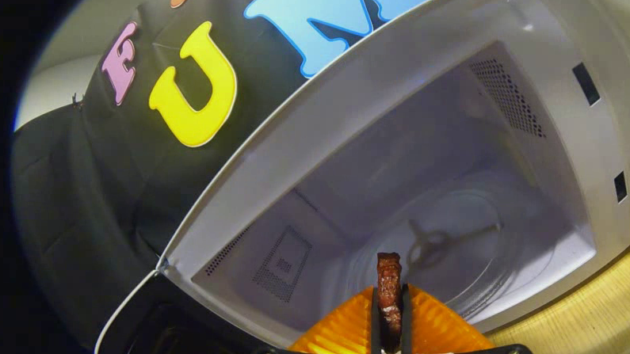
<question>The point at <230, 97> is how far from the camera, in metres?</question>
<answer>0.57 metres</answer>
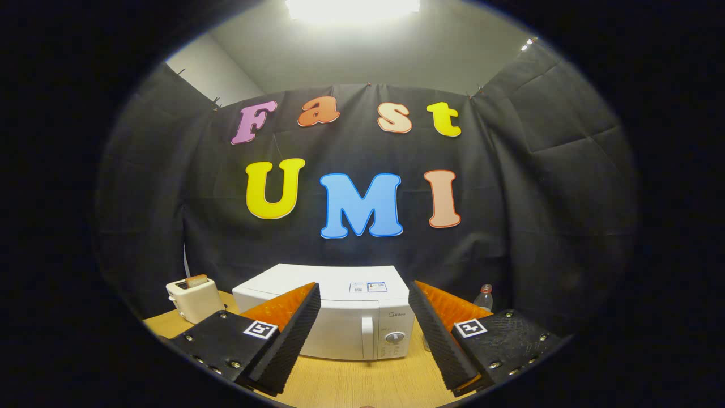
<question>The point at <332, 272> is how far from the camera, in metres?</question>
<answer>0.49 metres</answer>
